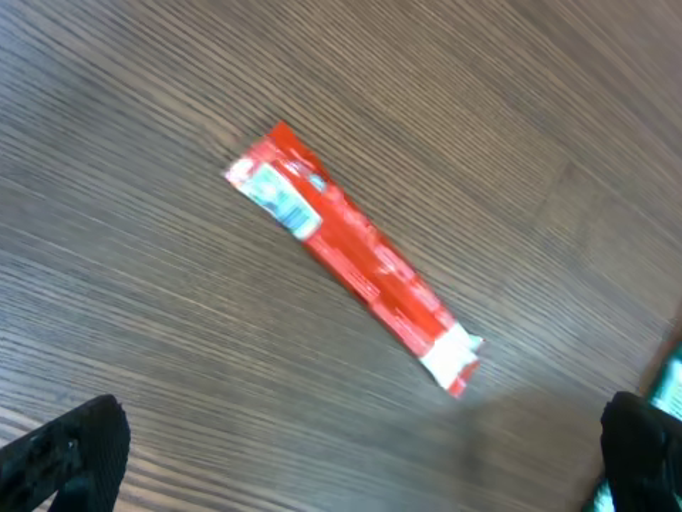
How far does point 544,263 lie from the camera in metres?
0.249

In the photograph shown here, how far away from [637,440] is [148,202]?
17.4cm

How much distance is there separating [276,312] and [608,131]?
21.1cm

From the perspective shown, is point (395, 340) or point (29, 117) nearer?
point (29, 117)

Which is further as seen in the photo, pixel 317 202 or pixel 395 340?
pixel 395 340

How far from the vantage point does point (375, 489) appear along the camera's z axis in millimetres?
231

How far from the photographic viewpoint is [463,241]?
231 mm

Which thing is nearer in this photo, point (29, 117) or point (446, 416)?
point (29, 117)

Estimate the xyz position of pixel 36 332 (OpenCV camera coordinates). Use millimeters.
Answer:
(-113, 28, 177)

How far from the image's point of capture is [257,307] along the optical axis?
202 mm

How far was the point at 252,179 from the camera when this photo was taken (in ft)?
0.639

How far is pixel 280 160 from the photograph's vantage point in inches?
7.74

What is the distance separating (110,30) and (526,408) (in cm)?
26.8

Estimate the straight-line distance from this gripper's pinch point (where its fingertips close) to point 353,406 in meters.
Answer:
0.132

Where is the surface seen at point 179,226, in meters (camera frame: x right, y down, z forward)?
(-0.064, -0.012, 0.189)

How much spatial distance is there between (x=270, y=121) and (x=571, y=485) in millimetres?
274

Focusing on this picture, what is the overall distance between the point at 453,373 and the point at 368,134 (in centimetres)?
12.6

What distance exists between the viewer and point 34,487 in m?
0.072

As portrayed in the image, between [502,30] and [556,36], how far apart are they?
0.115 feet

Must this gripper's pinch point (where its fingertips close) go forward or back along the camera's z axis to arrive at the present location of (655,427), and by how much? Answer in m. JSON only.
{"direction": "back", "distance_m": 0.021}

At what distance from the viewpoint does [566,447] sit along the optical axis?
0.886 feet

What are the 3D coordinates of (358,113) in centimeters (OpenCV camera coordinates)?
(0.8, -6.4, 20.7)

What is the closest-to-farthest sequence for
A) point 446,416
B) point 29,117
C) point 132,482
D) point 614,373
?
point 29,117 < point 132,482 < point 446,416 < point 614,373

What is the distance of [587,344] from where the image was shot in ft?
0.872

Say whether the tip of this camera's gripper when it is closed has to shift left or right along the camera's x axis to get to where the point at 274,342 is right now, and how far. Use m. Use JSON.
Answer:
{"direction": "left", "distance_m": 0.034}

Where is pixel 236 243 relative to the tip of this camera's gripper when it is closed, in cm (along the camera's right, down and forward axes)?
(-4.8, -3.9, 10.1)

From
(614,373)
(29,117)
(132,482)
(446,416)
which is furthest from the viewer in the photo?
(614,373)
